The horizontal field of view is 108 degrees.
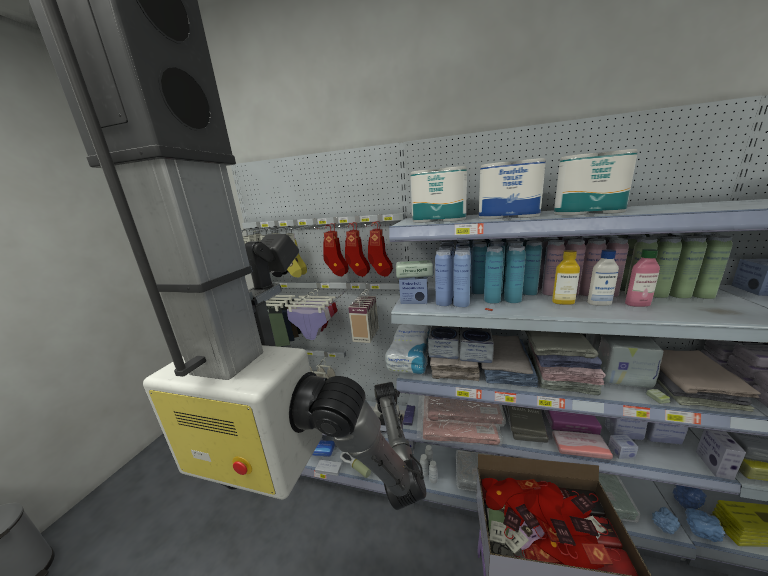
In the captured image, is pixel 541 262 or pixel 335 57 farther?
pixel 335 57

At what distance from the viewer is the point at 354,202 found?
1431 millimetres

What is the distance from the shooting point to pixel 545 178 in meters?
1.18

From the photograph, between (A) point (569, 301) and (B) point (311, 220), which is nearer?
(A) point (569, 301)

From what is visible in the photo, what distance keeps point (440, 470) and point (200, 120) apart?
1.87m

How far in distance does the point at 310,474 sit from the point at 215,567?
0.56 metres

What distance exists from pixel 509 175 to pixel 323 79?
1.01m

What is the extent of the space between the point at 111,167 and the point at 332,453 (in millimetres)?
1838

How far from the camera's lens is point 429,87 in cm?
124.2

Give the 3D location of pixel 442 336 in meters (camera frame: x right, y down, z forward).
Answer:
(0.255, 0.211, 1.216)

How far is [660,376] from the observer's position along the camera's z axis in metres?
1.08

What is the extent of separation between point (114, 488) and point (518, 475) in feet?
8.10

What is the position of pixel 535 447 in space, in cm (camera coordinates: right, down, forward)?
(65.7, 69.2, 121.0)

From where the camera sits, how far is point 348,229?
1488 millimetres

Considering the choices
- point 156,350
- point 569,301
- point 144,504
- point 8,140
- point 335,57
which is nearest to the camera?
point 569,301

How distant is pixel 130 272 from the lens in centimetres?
200.7

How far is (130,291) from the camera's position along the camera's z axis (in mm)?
2008

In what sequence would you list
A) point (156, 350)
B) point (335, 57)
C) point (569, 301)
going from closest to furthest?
point (569, 301) < point (335, 57) < point (156, 350)

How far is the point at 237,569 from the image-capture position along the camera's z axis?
1.37 meters

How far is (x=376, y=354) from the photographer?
1.71 m

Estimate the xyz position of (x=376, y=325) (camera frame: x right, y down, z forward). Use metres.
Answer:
(-0.041, 0.206, 1.534)

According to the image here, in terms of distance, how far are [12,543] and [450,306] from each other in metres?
2.30

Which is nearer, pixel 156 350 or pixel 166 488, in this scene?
pixel 166 488
